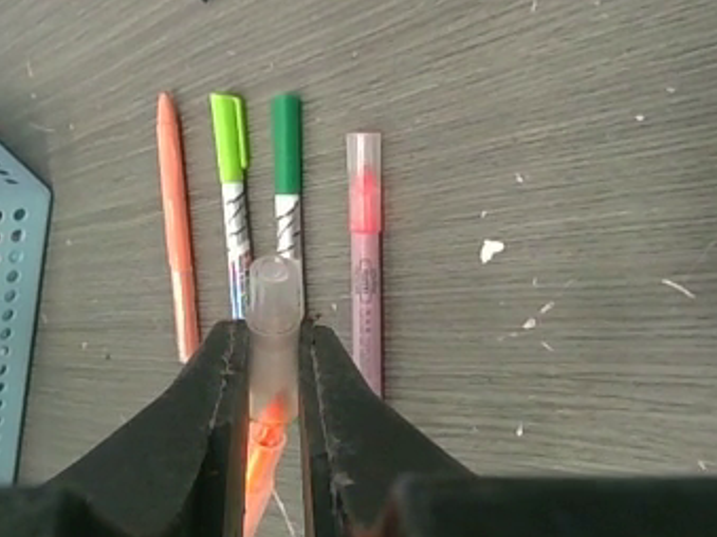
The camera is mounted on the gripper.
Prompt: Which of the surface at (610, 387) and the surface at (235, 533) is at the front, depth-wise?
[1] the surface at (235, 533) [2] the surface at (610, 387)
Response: 1

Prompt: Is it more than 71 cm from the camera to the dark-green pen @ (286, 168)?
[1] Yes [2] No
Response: 2

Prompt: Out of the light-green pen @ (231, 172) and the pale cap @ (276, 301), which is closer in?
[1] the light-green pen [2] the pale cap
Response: 2

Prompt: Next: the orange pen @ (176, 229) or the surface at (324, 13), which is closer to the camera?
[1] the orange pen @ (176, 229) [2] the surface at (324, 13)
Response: 2

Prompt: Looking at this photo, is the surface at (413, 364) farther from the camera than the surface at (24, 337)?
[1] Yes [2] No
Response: 2

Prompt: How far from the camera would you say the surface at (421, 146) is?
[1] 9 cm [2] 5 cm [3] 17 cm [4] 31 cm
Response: 4

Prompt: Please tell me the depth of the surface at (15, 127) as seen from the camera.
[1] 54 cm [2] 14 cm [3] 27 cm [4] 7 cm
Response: 1

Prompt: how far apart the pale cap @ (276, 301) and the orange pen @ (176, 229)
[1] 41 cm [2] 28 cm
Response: 2

